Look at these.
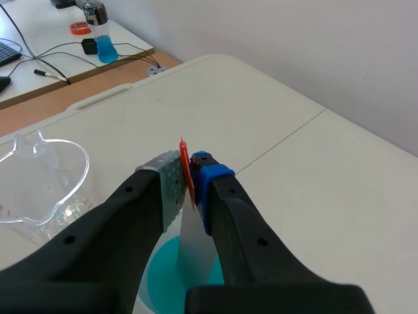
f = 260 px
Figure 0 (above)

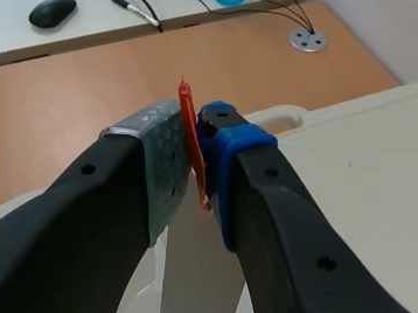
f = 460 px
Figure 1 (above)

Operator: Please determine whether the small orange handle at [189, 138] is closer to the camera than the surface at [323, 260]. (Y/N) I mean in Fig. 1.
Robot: N
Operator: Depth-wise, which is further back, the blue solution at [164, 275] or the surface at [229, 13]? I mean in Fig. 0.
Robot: The surface at [229, 13]
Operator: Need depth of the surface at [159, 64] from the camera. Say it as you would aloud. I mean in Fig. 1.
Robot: Thirty-three inches
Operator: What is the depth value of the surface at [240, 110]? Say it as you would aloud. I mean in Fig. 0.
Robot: Seventeen inches
